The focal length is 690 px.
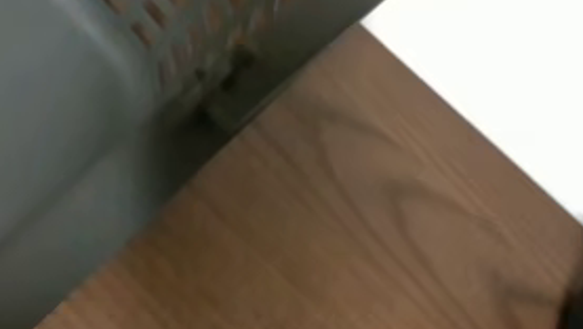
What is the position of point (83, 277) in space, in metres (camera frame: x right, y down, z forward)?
(-0.041, 0.022, 0.129)

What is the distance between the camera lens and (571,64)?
1.627ft

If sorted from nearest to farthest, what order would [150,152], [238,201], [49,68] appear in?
[150,152] → [49,68] → [238,201]

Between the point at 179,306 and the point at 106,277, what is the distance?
1.96 inches

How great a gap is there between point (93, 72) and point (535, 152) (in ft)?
1.178

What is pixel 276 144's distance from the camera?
0.490 m

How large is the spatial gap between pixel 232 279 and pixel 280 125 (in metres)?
0.120

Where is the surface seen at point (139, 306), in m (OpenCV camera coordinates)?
(-0.093, 0.087, 0.409)

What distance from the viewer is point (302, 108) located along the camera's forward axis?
0.511 meters

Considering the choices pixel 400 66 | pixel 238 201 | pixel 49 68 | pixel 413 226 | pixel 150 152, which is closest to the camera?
pixel 150 152

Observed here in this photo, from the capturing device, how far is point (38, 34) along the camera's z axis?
15.42 inches

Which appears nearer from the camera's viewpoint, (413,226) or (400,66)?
(413,226)

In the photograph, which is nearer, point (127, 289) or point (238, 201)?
point (127, 289)

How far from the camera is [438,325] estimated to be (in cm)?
50.2

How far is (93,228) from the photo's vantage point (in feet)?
0.433

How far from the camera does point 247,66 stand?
15.7 cm

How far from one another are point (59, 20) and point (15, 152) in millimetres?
89

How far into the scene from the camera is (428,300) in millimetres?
505

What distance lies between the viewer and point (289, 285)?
459mm

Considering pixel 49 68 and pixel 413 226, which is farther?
pixel 413 226

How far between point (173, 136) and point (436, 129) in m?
0.440

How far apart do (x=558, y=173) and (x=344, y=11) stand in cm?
44.9

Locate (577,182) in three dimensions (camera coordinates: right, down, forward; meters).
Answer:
(0.224, 0.014, 0.574)
